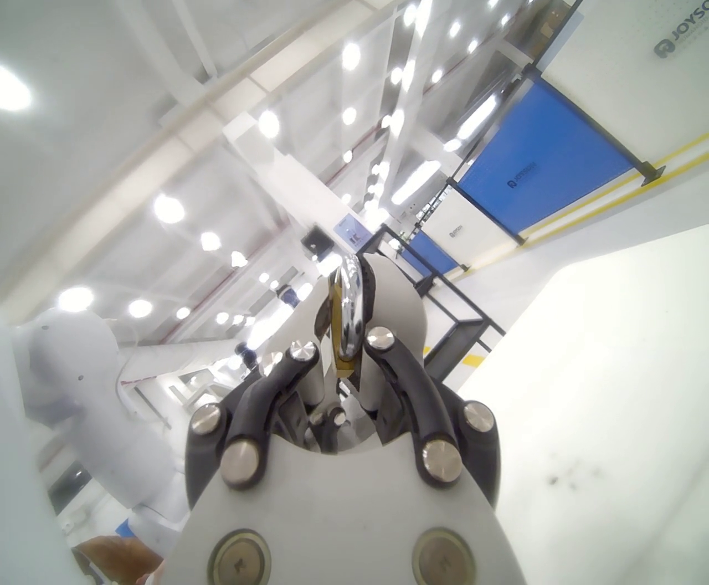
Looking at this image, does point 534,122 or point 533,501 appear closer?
point 533,501

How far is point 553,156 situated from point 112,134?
381.8 cm

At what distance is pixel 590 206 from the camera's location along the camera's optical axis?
208.8cm

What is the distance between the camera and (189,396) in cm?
470.5

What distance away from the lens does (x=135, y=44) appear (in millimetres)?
1942

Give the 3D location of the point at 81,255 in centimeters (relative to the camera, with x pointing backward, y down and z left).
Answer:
(-230.0, -21.4, 244.9)

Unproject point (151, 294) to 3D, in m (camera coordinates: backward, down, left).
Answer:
(-3.672, 0.216, 2.799)

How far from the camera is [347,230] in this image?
2884mm

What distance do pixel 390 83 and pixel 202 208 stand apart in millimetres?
3511

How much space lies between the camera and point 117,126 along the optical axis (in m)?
2.254

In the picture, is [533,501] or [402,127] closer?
[533,501]

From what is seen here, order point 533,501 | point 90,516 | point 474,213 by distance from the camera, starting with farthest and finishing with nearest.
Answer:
point 90,516, point 474,213, point 533,501

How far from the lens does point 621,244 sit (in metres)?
1.469

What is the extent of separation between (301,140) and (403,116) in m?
1.928

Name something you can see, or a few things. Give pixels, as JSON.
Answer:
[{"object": "lock", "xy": [344, 332]}]

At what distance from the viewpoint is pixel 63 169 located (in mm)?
2127

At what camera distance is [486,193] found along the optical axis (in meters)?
2.823

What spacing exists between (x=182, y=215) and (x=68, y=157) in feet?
3.835
